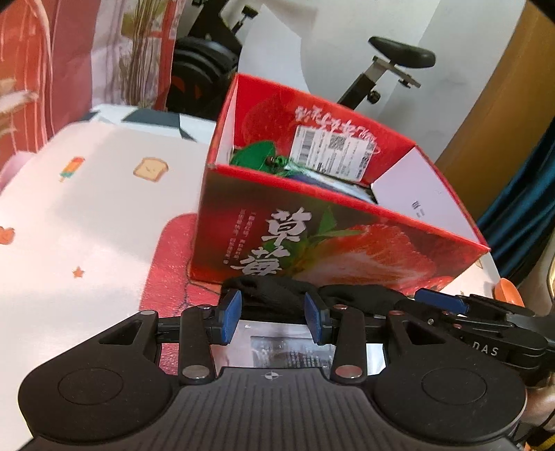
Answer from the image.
Question: is the red strawberry box at 340,243 closer than 14 centimetres to the camera
Yes or no?
Answer: no

Question: What's the distance to the patterned cloth at 87,208 from the camera position? Answer in a sentence.
Answer: The camera is separated from the patterned cloth at 87,208 by 23.6 centimetres.

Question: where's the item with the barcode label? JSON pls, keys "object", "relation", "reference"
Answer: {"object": "item with barcode label", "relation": "in", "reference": "red box"}

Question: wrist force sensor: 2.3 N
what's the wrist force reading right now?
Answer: 2.3 N

Question: How far into the scene is pixel 376,185, counting from the camera? Answer in a sentence.
Answer: The z-distance from the camera to pixel 376,185 is 41.5 centimetres.

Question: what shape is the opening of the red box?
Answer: roughly rectangular

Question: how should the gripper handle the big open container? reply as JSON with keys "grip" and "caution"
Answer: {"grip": "pinch one side wall near the top edge", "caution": "keep it level so the contents don't spill, and don't squeeze hard enough to bend the wall"}

